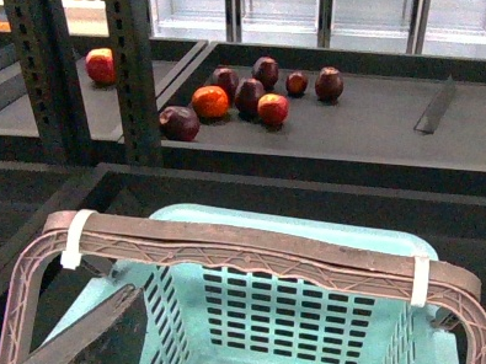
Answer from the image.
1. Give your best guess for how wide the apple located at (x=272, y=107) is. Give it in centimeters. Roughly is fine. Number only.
7
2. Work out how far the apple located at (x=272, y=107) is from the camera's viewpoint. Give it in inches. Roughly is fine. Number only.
47
